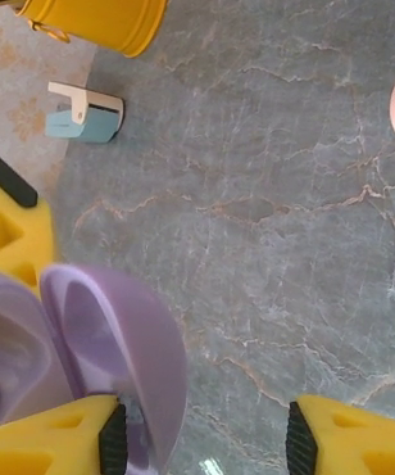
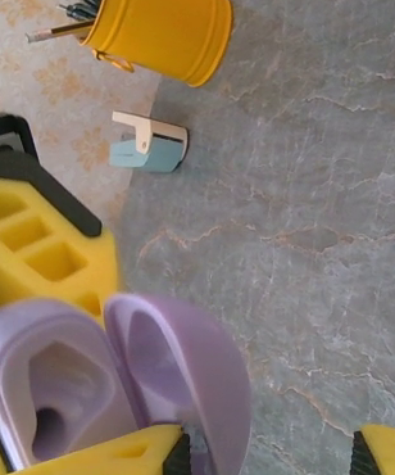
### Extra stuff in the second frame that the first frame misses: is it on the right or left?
left

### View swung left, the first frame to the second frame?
yes

